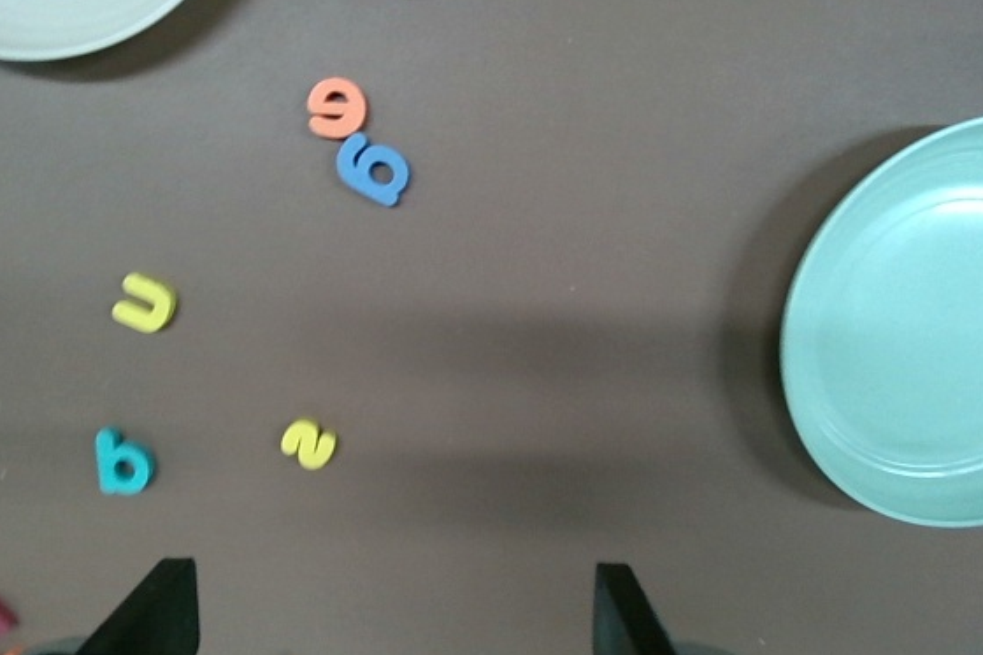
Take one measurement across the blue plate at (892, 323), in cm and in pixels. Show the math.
Actual size ≈ 17.6 cm
Opposite edges: (892, 158), (892, 515)
Apparent size = 515 − 158 = 357 px
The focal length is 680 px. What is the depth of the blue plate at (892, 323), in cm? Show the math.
Distance = focal length × actual size / apparent size = 680 × 17.6 / 357 = 33.5 cm
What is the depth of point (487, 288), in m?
0.33
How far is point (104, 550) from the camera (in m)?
0.35
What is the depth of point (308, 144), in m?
0.31
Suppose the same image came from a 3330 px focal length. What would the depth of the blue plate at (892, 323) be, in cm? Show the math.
Distance = focal length × actual size / apparent size = 3330 × 17.6 / 357 = 164.2 cm
